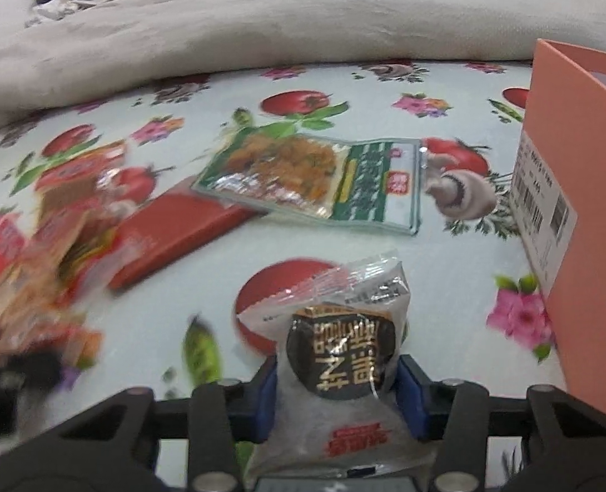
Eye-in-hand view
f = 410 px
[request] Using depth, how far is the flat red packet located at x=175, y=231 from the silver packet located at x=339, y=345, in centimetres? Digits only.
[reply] 15.6
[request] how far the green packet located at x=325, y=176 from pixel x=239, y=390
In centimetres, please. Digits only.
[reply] 21.0
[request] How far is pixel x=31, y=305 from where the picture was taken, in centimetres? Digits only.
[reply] 20.6
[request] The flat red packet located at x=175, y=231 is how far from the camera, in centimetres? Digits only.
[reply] 24.6
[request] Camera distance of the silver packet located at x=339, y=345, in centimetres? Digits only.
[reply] 12.5
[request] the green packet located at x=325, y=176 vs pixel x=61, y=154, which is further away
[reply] pixel x=61, y=154
